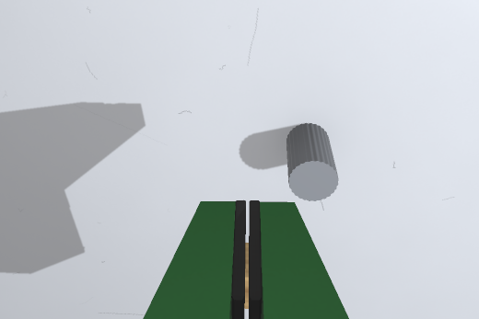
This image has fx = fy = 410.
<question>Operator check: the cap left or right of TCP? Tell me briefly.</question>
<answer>The cap? right.</answer>
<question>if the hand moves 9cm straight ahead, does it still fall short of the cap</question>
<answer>Nope.</answer>
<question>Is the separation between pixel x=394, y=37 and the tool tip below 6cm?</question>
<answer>Nope.</answer>
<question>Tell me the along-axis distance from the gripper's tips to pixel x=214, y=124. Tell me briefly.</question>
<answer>Looks like 7.0cm.</answer>
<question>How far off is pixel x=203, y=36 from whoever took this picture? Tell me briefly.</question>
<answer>Depth: 14.9cm.</answer>
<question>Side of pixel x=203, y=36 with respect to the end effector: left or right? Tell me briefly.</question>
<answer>For pixel x=203, y=36, it's left.</answer>
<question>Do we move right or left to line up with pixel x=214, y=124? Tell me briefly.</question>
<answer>Left.</answer>
